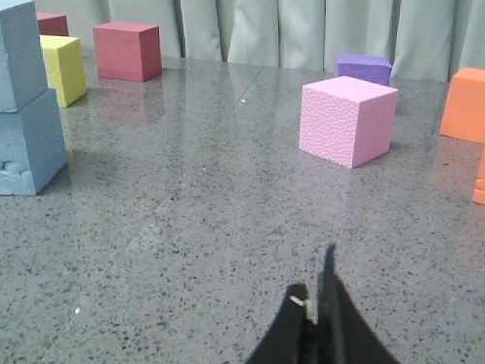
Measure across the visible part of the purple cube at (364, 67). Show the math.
True span ≈ 6.0 cm
Opposite edges: (337, 62), (390, 72)
Apparent span = √((390 - 337)² + (72 - 62)²) = 54 px
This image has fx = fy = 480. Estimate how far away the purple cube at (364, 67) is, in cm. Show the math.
Depth = focal length · true span / apparent span = 480 · 6.0 / 54 = 53.3 cm
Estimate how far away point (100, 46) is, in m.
0.59
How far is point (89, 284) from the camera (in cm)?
25.0
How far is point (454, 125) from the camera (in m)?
0.50
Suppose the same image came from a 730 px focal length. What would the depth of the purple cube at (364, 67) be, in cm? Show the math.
Depth = focal length · true span / apparent span = 730 · 6.0 / 54 = 81.1 cm
